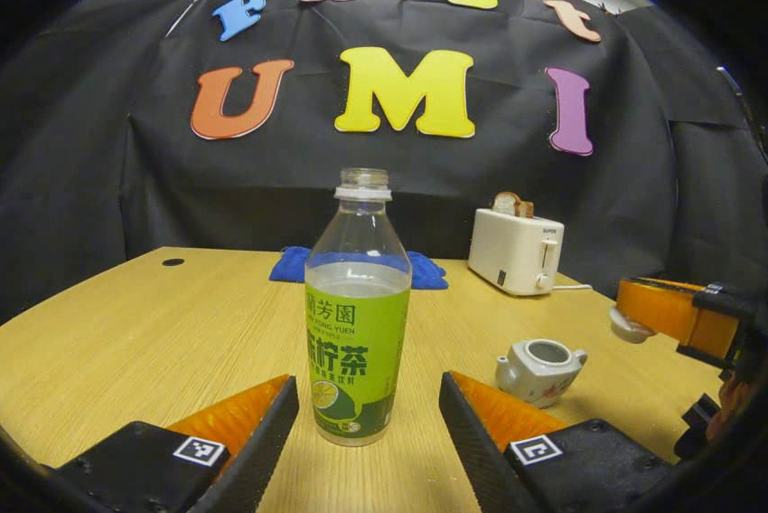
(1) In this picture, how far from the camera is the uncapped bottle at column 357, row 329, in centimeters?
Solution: Depth: 13.3 cm.
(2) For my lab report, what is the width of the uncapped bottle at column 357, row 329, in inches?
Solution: Somewhere near 2.0 in.
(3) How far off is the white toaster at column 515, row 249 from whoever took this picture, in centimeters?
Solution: Maybe 44.2 cm.
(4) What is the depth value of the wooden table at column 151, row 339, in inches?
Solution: 9.7 in from the camera.
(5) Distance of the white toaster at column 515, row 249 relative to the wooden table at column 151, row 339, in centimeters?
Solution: Best guess: 55.2 cm.
